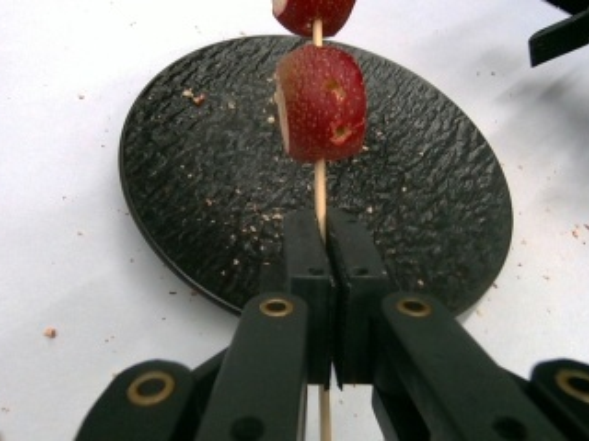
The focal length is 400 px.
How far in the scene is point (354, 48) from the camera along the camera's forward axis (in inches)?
10.99

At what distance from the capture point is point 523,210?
0.253m

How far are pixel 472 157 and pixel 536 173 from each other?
0.224 feet

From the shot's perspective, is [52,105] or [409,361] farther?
[52,105]

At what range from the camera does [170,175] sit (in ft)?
0.634

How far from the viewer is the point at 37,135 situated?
0.211 meters

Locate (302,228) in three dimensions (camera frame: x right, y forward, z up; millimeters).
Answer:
(2, 100, -2)

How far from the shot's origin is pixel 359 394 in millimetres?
169

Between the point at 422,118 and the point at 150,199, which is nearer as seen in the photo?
the point at 150,199

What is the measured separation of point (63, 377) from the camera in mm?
150

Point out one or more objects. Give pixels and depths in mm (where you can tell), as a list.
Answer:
- thin wooden skewer [321,188]
- round black textured plate [210,173]: 204 mm

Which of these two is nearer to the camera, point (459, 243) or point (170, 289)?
point (170, 289)

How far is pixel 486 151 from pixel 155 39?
232 mm

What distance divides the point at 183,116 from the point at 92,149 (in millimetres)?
52

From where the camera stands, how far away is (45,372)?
0.149 metres

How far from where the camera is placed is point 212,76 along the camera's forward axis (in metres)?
0.240

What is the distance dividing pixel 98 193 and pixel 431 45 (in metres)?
0.297

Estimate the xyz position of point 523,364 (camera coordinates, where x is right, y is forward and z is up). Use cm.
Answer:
(10.9, 19.3, -6.9)
